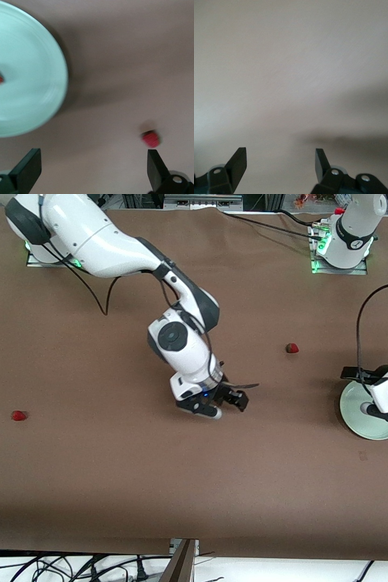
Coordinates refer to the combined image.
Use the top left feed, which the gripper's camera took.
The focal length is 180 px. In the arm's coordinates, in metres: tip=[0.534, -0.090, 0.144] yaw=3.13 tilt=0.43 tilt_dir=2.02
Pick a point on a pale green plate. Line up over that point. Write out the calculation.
Pale green plate: pixel (26, 40)
Where the gripper would land: (81, 82)
Gap right in the image ≈ -0.069 m
Gap up in the image ≈ 0.074 m
Image right, in the arm's axes = (cos(yaw), sin(yaw)) = (cos(3.13), sin(3.13)) = (-1.000, 0.012)
Image up, in the arm's axes = (-sin(yaw), cos(yaw)) = (-0.012, -1.000)
Move = gap right × image right + gap up × image up = -0.069 × (-1.000, 0.012) + 0.074 × (-0.012, -1.000) = (0.068, -0.075) m
Goal = tip + move = (0.534, -0.090) + (0.068, -0.075) = (0.602, -0.165) m
Length of the move = √(0.068² + (-0.075)²) = 0.101 m
Lined up before the move (within 0.02 m)? 0.101 ≥ 0.02, so no
